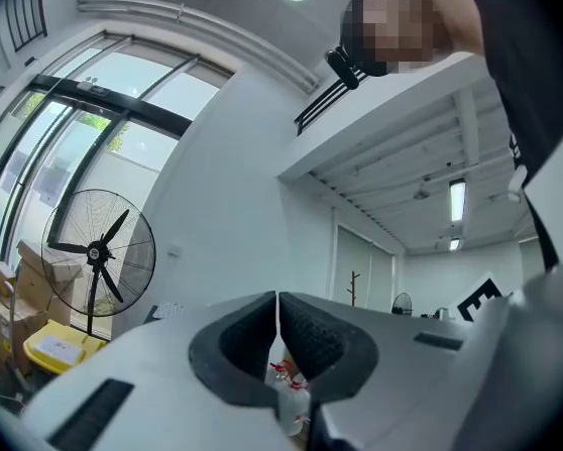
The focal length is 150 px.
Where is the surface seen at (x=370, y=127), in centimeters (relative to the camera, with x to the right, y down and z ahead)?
(83.9, -89.5, 113.8)

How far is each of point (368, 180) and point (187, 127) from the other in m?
3.077

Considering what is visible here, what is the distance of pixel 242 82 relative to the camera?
7.005 ft

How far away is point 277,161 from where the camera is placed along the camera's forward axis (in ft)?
7.543

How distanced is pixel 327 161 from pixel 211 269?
2169 millimetres

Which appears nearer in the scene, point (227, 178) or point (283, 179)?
point (227, 178)

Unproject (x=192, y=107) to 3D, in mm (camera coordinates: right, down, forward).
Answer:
(-1528, -2002, 1932)

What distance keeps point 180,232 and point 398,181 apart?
3.252 metres

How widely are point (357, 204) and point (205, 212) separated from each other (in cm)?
306.3

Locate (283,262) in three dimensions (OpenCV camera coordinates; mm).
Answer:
(22, 520, 2090)

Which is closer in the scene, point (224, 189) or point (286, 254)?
point (224, 189)

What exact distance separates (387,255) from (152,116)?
22.707 ft

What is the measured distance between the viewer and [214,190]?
1.668 metres

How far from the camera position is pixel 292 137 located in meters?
2.595

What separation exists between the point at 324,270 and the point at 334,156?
6.138 ft

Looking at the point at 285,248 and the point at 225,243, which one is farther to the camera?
the point at 285,248

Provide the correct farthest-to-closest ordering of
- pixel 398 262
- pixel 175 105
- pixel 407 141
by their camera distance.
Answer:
1. pixel 398 262
2. pixel 175 105
3. pixel 407 141

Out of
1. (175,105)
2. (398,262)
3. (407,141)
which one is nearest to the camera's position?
(407,141)

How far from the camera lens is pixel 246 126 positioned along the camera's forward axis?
6.736ft

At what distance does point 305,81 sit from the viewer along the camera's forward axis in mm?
2819

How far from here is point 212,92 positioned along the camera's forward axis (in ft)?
7.198

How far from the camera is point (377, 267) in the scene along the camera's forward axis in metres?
4.062

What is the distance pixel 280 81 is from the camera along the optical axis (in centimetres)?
276.6
